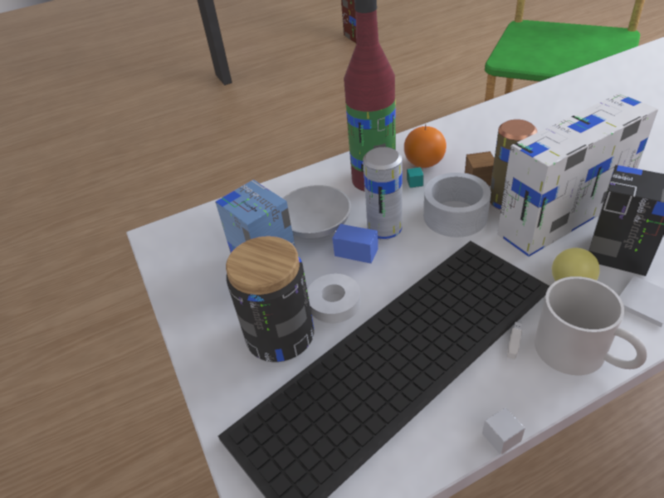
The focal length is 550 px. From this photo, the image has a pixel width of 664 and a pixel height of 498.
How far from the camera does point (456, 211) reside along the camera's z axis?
2.571 ft

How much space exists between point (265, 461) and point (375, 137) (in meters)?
0.494

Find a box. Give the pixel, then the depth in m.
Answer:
(569, 171), 0.700 m

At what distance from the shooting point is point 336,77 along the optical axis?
283.1 centimetres

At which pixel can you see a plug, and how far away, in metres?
(515, 341), 0.654 metres

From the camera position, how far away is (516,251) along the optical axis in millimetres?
782

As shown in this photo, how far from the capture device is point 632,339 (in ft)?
1.887

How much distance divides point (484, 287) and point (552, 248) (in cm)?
14.0

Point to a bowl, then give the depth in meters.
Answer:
(317, 210), 0.884 meters

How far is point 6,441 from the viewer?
4.777 feet

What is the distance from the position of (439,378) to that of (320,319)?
6.89 inches

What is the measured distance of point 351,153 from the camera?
886 millimetres

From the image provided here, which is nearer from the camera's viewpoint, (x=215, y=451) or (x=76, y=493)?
(x=215, y=451)

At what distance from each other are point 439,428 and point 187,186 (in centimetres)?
184.6

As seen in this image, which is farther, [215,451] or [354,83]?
[354,83]

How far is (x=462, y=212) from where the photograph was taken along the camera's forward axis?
0.782 meters

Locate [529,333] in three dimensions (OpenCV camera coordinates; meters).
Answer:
(0.243, 0.104, 0.677)

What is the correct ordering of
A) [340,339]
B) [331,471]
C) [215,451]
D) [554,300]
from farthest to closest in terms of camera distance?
1. [340,339]
2. [554,300]
3. [215,451]
4. [331,471]

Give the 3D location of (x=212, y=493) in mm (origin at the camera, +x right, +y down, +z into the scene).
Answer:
(-283, 581, 1303)

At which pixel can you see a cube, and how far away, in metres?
(415, 178), 0.897 metres

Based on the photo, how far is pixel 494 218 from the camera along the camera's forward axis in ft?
2.745
